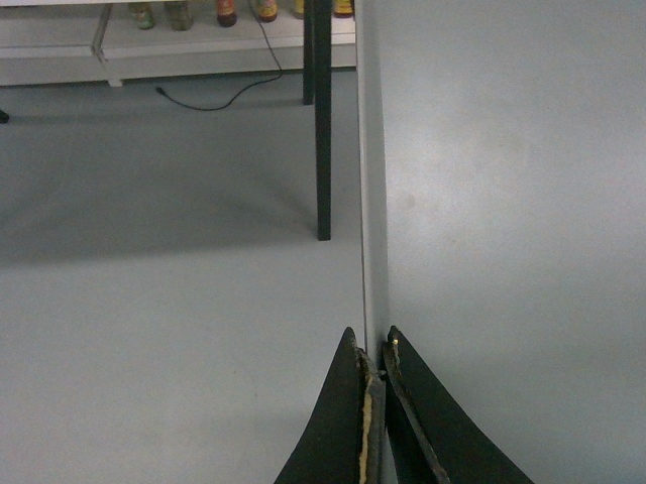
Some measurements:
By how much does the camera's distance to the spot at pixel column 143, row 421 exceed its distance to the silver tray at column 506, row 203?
769 mm.
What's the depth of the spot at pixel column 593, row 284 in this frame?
117 mm.
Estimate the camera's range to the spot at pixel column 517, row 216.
116 mm.
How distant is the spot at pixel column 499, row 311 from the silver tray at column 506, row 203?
31 mm.
